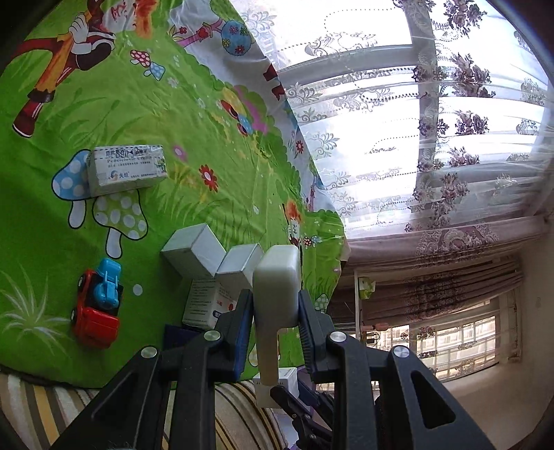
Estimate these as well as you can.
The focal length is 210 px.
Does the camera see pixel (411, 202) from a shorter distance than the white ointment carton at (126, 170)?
No
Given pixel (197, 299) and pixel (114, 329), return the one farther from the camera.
Pixel (197, 299)
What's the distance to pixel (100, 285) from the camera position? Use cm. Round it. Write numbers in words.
Eleven centimetres
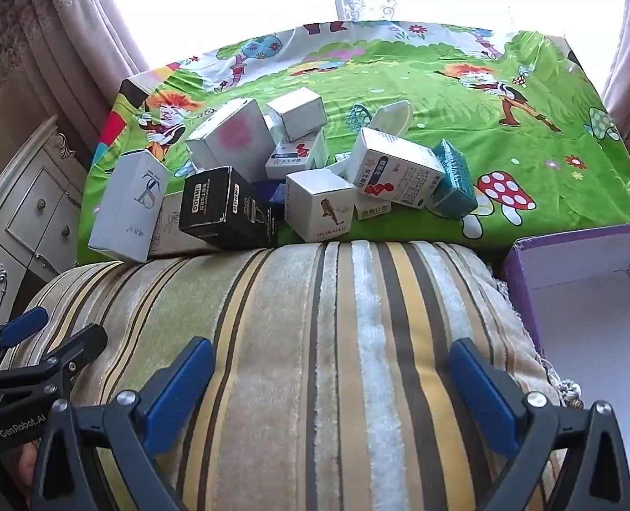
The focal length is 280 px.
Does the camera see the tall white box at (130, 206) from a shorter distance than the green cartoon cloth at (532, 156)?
Yes
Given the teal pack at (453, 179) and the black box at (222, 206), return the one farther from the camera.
The teal pack
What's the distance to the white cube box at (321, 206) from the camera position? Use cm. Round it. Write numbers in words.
Twenty centimetres
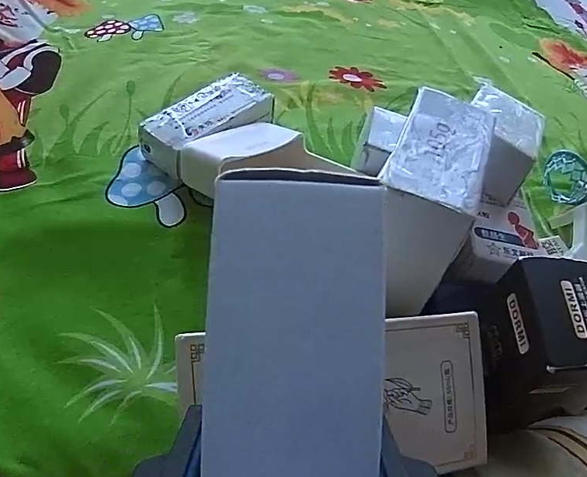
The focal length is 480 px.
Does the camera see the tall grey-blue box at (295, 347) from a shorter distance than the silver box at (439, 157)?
Yes
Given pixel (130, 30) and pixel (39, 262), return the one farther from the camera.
Pixel (130, 30)
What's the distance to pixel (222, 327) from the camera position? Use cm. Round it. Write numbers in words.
Nine centimetres
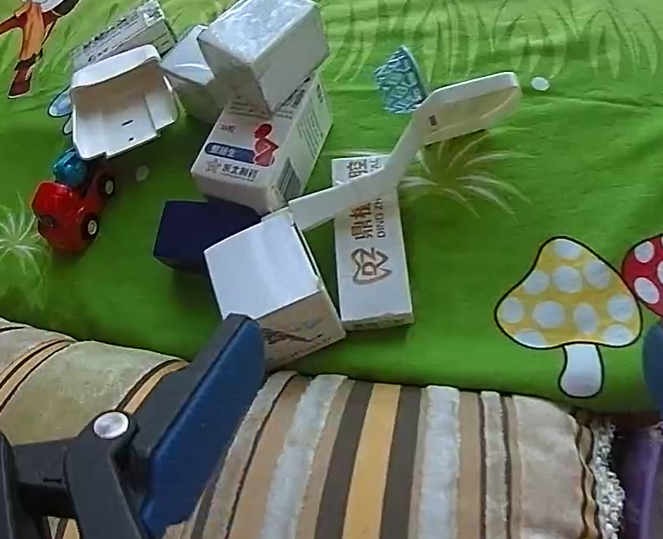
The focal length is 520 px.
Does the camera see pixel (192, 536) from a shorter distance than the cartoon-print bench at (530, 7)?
Yes
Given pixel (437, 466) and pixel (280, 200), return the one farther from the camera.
Pixel (280, 200)
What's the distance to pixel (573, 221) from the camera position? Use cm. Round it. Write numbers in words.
Twenty-two centimetres
